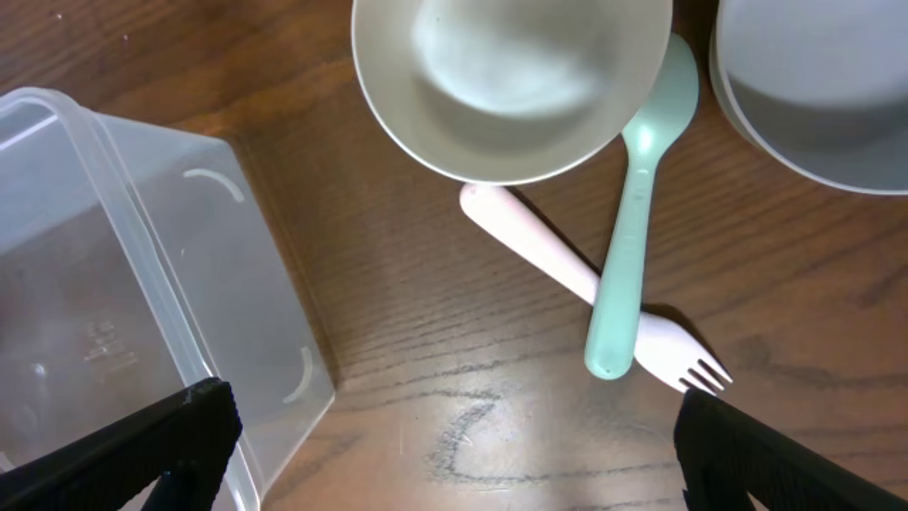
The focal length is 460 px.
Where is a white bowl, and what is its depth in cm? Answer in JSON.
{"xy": [505, 83], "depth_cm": 21.9}
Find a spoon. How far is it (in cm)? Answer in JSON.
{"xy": [660, 121], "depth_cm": 20.1}
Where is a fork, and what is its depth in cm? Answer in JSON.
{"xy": [673, 355], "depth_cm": 21.7}
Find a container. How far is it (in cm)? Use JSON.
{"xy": [172, 264], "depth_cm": 16.1}
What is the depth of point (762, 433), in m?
0.073
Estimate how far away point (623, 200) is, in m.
0.213
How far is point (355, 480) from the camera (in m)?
0.269
